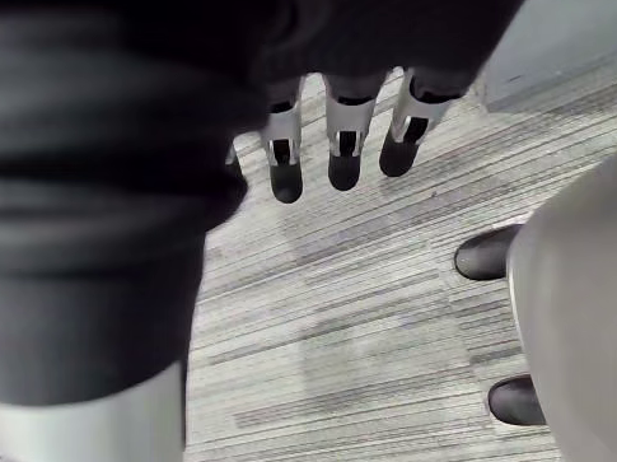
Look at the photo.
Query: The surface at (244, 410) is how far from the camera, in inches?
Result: approximately 30.3 in
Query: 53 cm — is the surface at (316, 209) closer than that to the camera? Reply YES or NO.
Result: NO
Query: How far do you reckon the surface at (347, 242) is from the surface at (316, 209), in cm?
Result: approximately 8.9 cm
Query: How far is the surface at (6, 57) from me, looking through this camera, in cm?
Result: approximately 3.5 cm
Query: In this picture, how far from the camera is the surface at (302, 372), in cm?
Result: approximately 72.5 cm
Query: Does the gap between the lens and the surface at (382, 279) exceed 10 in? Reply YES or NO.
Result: YES
